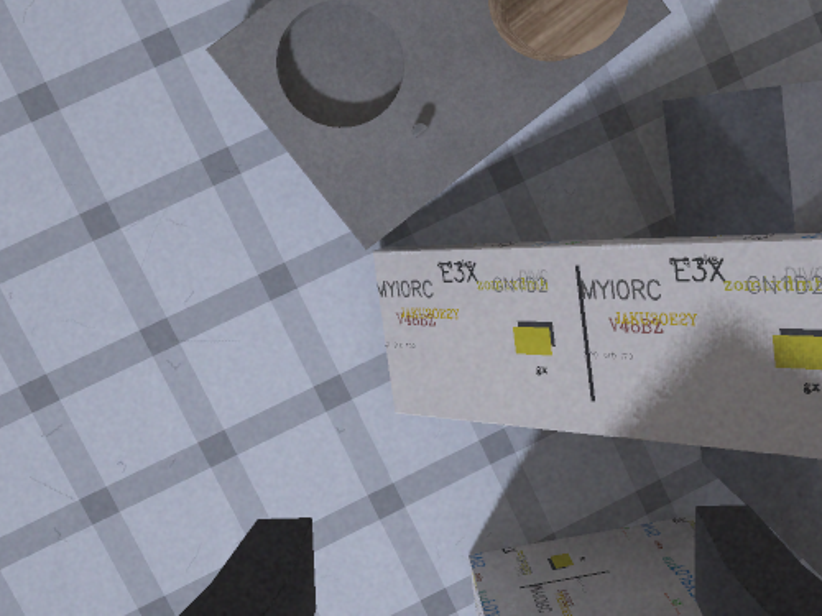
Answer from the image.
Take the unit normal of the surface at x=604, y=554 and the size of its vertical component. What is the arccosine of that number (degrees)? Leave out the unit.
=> 90
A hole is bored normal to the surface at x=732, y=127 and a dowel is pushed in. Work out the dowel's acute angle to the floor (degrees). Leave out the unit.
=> 0
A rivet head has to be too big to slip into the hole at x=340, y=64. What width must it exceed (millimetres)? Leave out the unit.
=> 37
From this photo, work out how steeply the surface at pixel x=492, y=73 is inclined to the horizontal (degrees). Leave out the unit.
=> 0
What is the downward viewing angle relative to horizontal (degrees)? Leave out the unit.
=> 80
